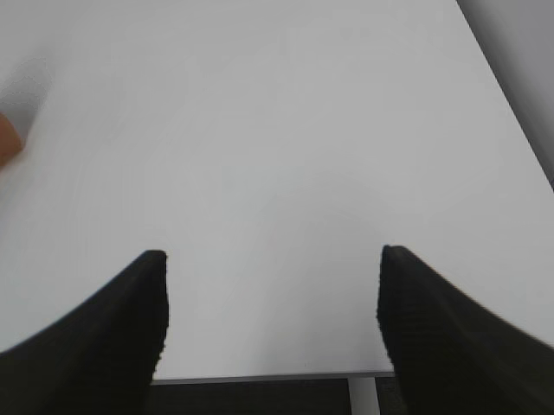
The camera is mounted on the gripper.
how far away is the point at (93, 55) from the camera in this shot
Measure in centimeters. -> 57.6 cm.
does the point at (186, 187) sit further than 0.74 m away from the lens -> No.
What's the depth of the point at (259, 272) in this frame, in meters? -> 0.381 m.
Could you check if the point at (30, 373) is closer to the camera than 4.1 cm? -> No.
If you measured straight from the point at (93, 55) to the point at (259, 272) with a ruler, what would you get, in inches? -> 15.6 in.
